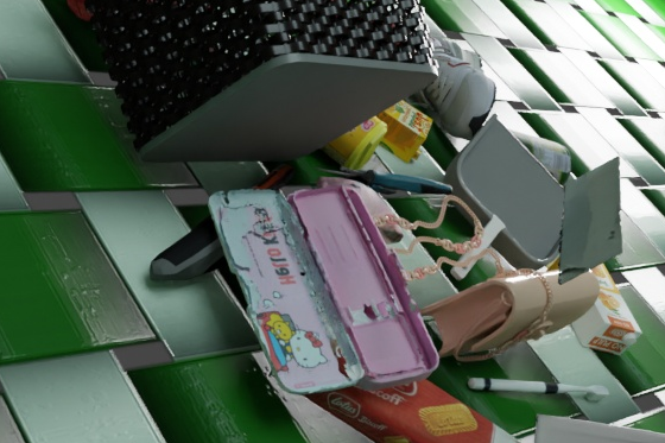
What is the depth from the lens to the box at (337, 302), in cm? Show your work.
Edge pixels: (209, 198), (437, 365)
Actual size across the view ~ 23.5 cm
Size in pixels = sqrt((437 - 209)**2 + (365 - 198)**2) = 283 px
Focal length ~ 1090 px
Distance from the camera = focal length * actual size / size in pixels = 1090 * 23.5 / 283 = 90.5 cm
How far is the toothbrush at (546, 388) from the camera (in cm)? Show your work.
Edge pixels: (467, 383), (609, 393)
Actual size across the view ~ 14.0 cm
Size in pixels = sqrt((609 - 467)**2 + (393 - 383)**2) = 142 px
Distance from the camera = focal length * actual size / size in pixels = 1090 * 14.0 / 142 = 107.5 cm
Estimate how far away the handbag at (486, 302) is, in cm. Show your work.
Edge pixels: (437, 350), (597, 278)
Actual size across the view ~ 17.0 cm
Size in pixels = sqrt((597 - 437)**2 + (350 - 278)**2) = 175 px
Distance from the camera = focal length * actual size / size in pixels = 1090 * 17.0 / 175 = 105.9 cm
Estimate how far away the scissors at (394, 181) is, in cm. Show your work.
Edge pixels: (323, 173), (452, 192)
Actual size across the view ~ 13.8 cm
Size in pixels = sqrt((452 - 323)**2 + (192 - 173)**2) = 130 px
Distance from the camera = focal length * actual size / size in pixels = 1090 * 13.8 / 130 = 115.7 cm
